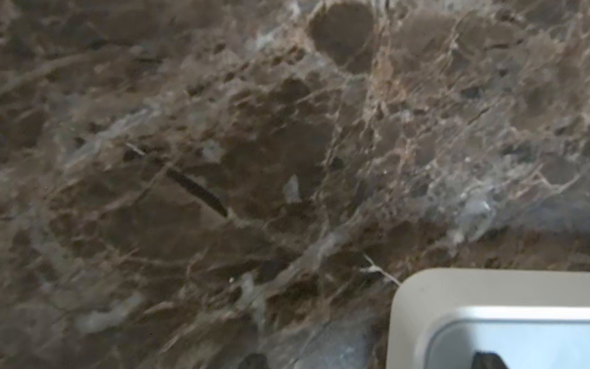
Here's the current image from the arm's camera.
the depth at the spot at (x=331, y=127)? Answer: 112 millimeters
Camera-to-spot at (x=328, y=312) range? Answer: 121 millimeters
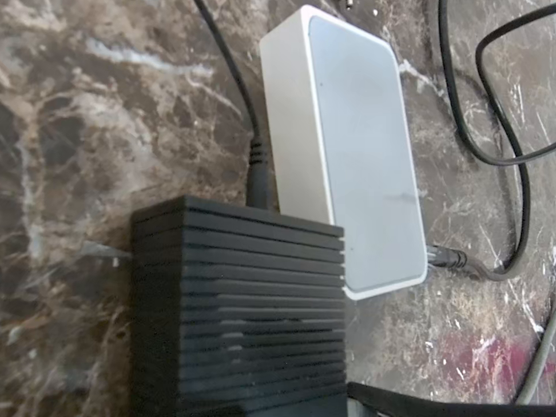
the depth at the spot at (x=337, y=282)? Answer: 127 millimeters
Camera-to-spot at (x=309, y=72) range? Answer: 147 millimeters
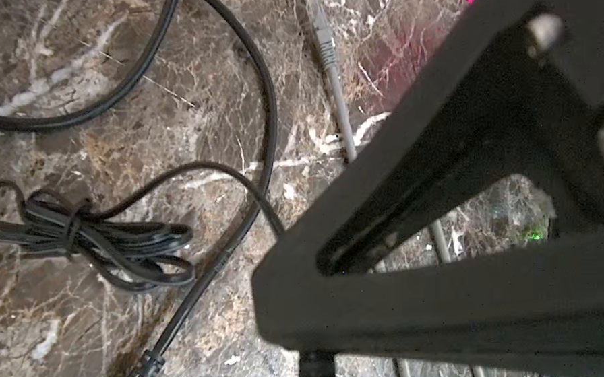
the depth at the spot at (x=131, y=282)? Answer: 198 millimeters
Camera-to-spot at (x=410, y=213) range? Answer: 91 millimeters
